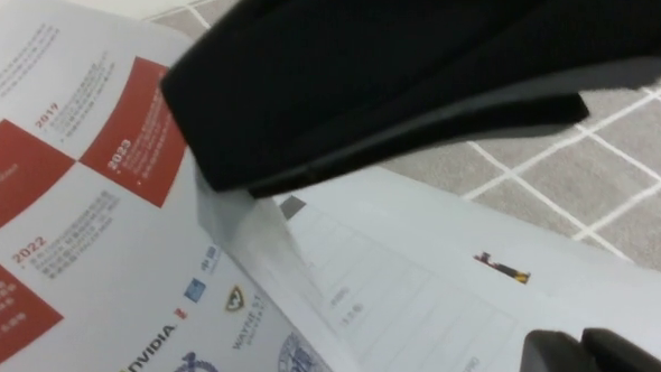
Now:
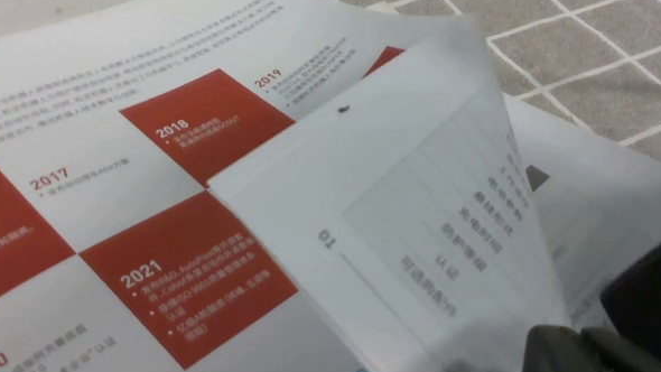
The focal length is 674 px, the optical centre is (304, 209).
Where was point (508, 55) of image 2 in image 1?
hidden
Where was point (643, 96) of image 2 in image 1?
hidden
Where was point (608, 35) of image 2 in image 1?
hidden
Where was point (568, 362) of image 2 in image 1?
on the gripper
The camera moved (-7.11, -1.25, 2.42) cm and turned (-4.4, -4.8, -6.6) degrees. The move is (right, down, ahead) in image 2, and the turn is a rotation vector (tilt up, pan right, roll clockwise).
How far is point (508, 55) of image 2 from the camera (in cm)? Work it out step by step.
In image 1: hidden, so can't triangulate
Depth: about 29.0 cm
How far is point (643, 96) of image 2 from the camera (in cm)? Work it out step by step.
In image 1: hidden, so can't triangulate
Depth: about 27.7 cm
